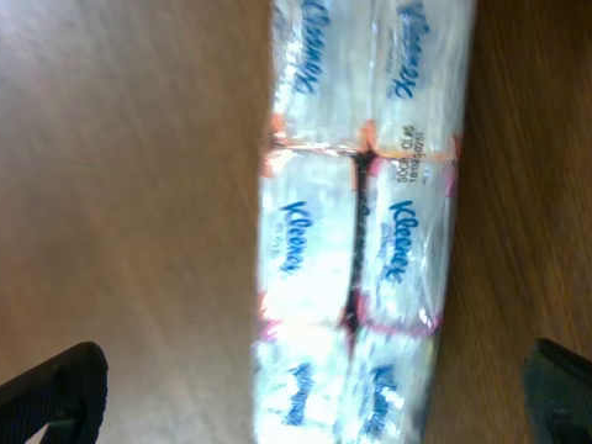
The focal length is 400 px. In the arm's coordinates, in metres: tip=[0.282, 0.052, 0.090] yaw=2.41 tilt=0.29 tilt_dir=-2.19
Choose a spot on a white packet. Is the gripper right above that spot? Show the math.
White packet: at (308, 180)
Going straight down, the gripper lands at: (328, 312)
Offset right in the image ≈ -0.007 m
Offset up in the image ≈ 0.042 m
Image right, in the arm's axes = (cos(yaw), sin(yaw)) = (cos(2.41), sin(2.41)) = (-0.744, 0.668)
Image up, in the arm's axes = (-sin(yaw), cos(yaw)) = (-0.668, -0.744)
Move = offset right · image right + offset up · image up = -0.007 · (-0.744, 0.668) + 0.042 · (-0.668, -0.744) = (-0.023, -0.036) m
Target = tip + move = (0.282, 0.052) + (-0.023, -0.036) = (0.259, 0.016) m
Distance to move = √((-0.023)² + (-0.036)²) = 0.043 m
Lined up (within 0.02 m)? 0.043 ≥ 0.02, so no
